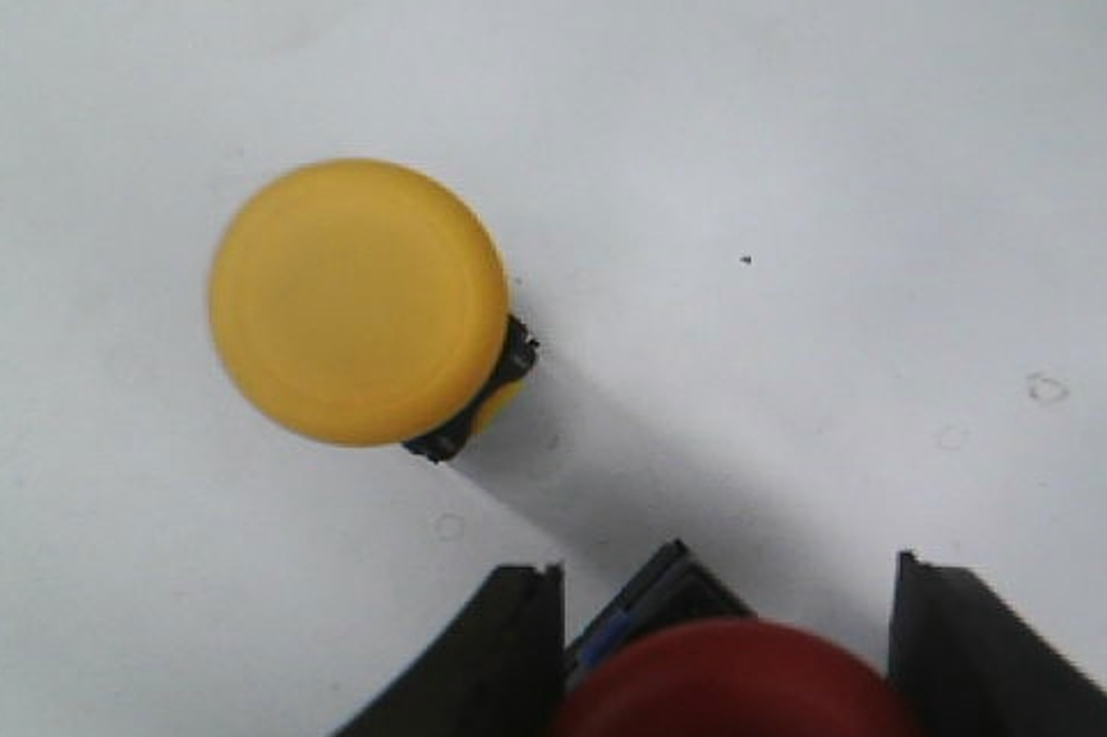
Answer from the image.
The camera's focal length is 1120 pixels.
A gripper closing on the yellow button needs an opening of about 4 cm.
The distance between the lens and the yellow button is 15 cm.
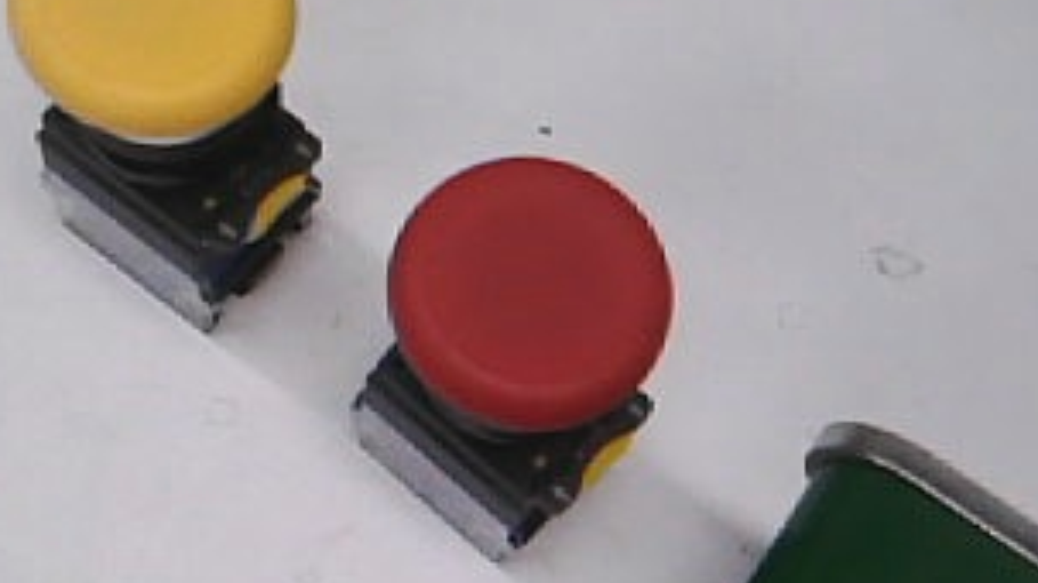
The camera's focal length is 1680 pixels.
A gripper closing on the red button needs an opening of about 4 cm.
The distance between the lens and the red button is 22 cm.
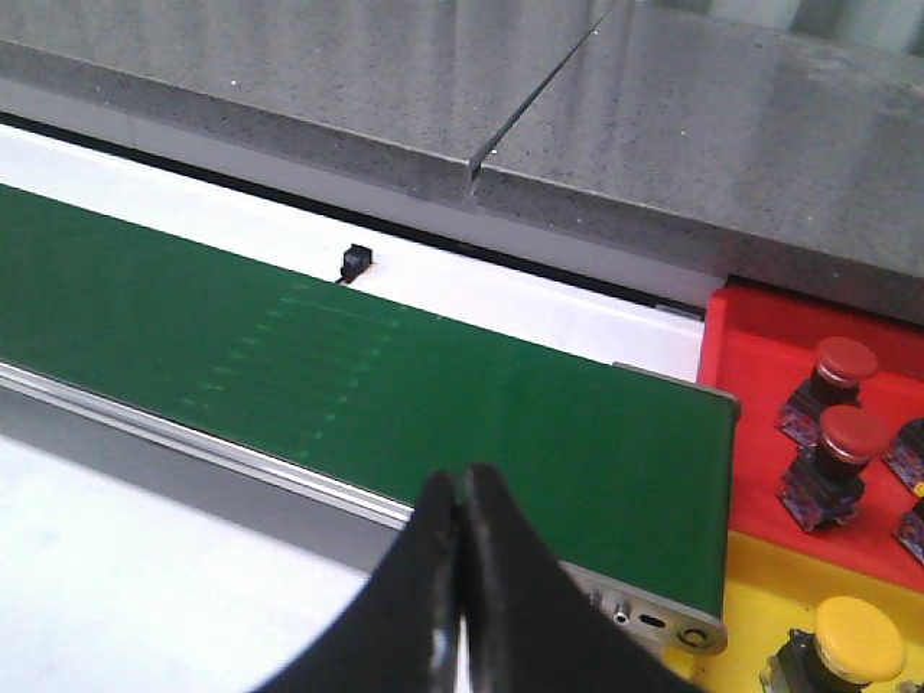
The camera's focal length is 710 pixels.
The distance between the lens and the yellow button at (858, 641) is 31 cm.
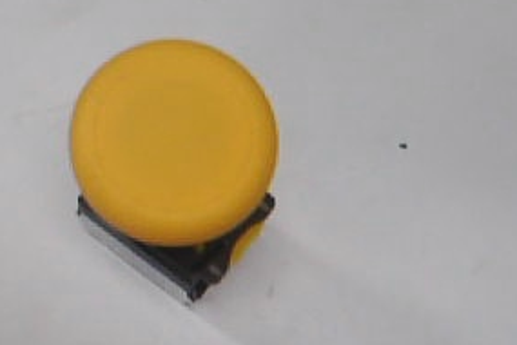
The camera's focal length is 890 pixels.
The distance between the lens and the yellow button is 16 cm.
